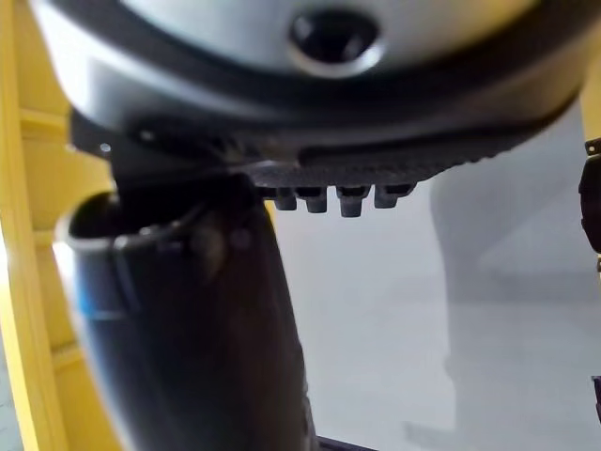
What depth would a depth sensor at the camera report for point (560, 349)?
I'd estimate 17.4 cm.
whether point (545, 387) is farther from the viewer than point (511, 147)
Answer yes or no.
yes
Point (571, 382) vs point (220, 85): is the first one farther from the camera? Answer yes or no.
yes
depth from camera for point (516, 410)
Somewhere near 18.7 cm.
